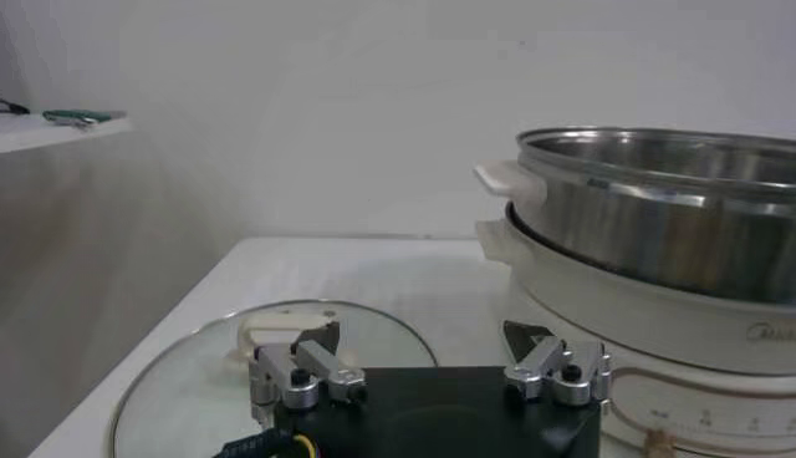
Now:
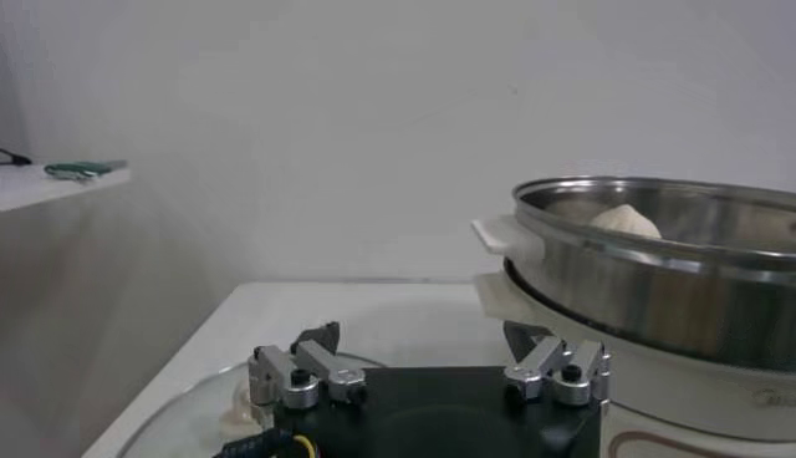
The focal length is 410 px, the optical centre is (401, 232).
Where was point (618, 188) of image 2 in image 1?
[624, 139]
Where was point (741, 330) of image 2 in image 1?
[741, 264]
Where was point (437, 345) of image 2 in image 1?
[437, 296]
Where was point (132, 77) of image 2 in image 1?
[127, 24]
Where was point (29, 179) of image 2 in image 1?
[27, 125]
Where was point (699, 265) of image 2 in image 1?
[703, 199]
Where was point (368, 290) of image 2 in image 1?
[370, 245]
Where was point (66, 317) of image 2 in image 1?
[72, 271]
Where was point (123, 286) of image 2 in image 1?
[127, 240]
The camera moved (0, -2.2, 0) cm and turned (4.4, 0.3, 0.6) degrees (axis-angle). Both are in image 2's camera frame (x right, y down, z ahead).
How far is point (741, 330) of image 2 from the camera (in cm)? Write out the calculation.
Match in image 1: (741, 264)
Lens distortion: small
With the camera's turn undone = (741, 264) rotated by (-4.4, -0.3, -0.6) degrees = (741, 292)
Disparity in y = 292 − 330 = -38 px
Pixels from centre = 292 − 232 = 60 px
Depth = (focal length × move down − pixels from centre × move ahead) ÷ disparity = (410 × (-2.2) − 60 × 0) ÷ (-38) = (-902 − 0) ÷ (-38) = -902 ÷ (-38) = 23.7 cm
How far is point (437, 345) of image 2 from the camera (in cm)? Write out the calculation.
Match in image 1: (437, 296)
Lens distortion: small
With the camera's turn undone = (437, 296) rotated by (-4.4, -0.3, -0.6) degrees = (436, 328)
Disparity in y = 328 − 345 = -17 px
Pixels from centre = 328 − 232 = 96 px
Depth = (focal length × move down − pixels from centre × move ahead) ÷ disparity = (410 × (-2.2) − 96 × 0) ÷ (-17) = (-902 − 0) ÷ (-17) = -902 ÷ (-17) = 53.1 cm
